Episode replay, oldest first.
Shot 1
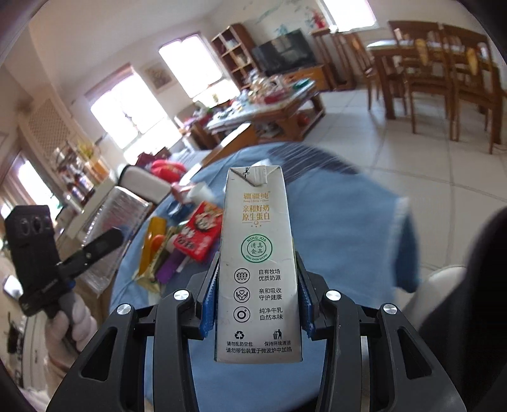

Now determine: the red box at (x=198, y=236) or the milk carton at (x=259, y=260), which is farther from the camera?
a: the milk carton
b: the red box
b
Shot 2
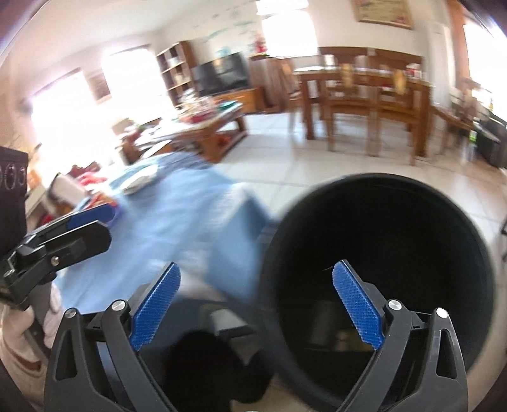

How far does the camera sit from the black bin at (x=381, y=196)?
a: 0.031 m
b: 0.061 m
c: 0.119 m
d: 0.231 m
d
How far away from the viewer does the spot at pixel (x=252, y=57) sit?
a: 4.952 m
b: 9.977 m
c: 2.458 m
c
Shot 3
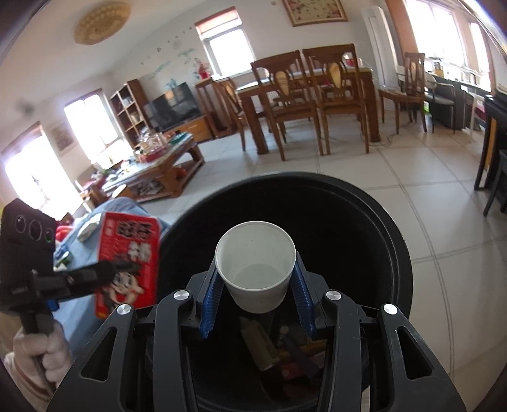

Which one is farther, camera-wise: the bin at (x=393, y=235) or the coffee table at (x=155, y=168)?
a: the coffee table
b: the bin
a
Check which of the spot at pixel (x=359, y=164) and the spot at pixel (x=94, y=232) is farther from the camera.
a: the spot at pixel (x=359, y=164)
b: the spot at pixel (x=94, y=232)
a
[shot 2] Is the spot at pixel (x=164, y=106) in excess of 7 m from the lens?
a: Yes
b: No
b
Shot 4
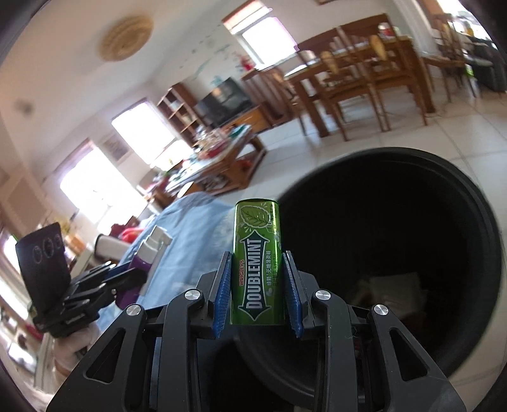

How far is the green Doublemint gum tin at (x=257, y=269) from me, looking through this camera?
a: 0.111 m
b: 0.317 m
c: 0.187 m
a
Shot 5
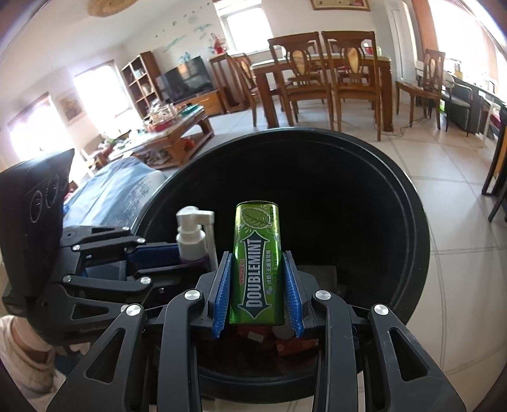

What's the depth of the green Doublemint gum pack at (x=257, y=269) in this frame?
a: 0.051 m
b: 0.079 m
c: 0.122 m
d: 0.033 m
c
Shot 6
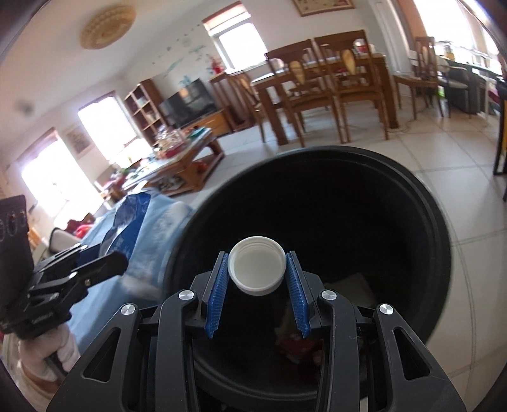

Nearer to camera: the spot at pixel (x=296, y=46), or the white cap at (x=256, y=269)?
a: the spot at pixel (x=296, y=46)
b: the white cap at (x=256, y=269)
b
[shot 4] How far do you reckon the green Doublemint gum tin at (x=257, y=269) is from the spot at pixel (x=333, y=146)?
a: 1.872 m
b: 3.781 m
a
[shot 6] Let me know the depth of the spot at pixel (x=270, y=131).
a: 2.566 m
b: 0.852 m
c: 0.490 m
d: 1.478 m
a
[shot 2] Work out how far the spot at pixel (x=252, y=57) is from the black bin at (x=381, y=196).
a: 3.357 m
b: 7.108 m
a
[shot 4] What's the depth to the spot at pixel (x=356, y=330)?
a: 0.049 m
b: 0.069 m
b
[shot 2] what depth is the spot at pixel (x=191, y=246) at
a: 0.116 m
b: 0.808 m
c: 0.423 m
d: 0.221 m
d
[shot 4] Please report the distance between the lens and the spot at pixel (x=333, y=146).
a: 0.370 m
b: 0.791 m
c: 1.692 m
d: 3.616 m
c
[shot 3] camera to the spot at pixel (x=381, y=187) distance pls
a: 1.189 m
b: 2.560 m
a
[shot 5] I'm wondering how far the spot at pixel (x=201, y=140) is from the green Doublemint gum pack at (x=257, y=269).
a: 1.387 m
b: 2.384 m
b
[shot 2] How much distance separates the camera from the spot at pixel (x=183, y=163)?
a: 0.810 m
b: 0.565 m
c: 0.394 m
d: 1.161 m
c
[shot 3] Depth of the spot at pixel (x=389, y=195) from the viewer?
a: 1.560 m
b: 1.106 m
b
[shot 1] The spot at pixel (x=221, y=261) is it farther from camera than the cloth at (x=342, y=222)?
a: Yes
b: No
b
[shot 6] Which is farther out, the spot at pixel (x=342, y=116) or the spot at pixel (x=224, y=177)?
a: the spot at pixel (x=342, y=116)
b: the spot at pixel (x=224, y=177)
b
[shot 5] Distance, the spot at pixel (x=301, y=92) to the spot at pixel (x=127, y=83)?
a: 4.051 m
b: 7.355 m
a
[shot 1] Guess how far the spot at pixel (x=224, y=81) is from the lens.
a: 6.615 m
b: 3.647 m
b
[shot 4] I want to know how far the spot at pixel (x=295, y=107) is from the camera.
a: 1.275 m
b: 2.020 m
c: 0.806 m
b
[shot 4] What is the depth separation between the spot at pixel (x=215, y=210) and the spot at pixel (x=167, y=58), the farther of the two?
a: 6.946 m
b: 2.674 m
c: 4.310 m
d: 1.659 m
b
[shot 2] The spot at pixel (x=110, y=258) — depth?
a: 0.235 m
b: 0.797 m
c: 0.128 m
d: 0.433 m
a
